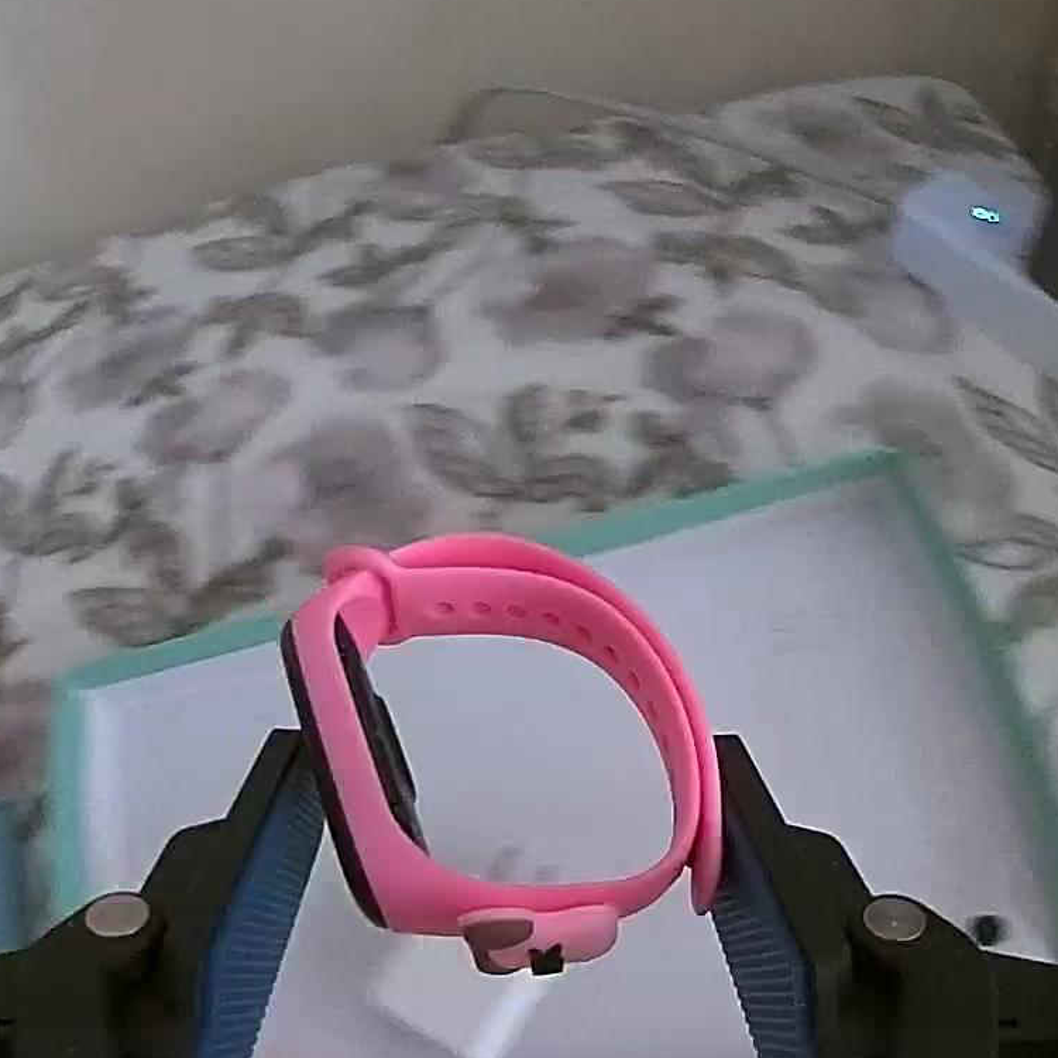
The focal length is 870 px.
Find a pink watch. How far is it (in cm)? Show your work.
Pixel: (460, 581)
Endpoints: (321, 794), (694, 694)
Span in pixels = sqrt((694 - 321)**2 + (794 - 694)**2) = 386 px
Real span ~ 4.8 cm
Distance from the camera = focal length * real span / span in pixels = 870 * 4.8 / 386 = 10.8 cm
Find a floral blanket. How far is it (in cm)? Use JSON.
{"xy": [123, 447], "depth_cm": 35.7}
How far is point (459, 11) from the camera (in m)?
0.395
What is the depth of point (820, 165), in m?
0.370
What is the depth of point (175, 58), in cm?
39.7
